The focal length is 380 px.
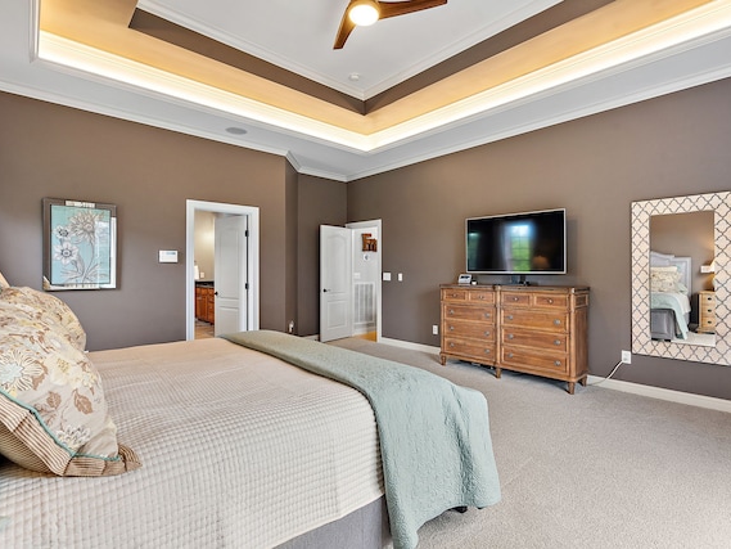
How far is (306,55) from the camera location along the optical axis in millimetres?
3760

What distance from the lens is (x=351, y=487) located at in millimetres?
1392

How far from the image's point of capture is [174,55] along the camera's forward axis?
354 centimetres

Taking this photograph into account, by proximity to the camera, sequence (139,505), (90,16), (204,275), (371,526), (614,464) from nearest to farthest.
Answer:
1. (139,505)
2. (371,526)
3. (614,464)
4. (90,16)
5. (204,275)

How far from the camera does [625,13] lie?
2.91 meters

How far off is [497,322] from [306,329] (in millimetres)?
3101

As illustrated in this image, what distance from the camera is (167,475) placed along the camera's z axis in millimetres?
1040

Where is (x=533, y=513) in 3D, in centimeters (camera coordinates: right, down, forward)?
(83, 117, 187)

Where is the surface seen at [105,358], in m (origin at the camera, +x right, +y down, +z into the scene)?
(-1.51, 0.49, 2.24)

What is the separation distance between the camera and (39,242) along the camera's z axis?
3.62 m

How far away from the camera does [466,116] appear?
4.31 metres

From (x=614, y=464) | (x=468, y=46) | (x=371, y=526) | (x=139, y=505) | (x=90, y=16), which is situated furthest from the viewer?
(x=468, y=46)

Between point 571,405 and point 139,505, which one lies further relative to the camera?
point 571,405

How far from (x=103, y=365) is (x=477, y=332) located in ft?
11.6

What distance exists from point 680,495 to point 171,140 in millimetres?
5278

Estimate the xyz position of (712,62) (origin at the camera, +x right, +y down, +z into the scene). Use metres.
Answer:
(2.82, -1.72, 3.08)

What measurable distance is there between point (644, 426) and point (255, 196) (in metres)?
4.72

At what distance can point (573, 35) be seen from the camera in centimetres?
318

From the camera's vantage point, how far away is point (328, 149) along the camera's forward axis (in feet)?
17.1

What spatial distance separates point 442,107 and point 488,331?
2.72 meters

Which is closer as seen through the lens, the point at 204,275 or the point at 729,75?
the point at 729,75

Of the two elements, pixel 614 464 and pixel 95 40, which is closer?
pixel 614 464

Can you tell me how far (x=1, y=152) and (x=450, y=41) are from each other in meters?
4.16
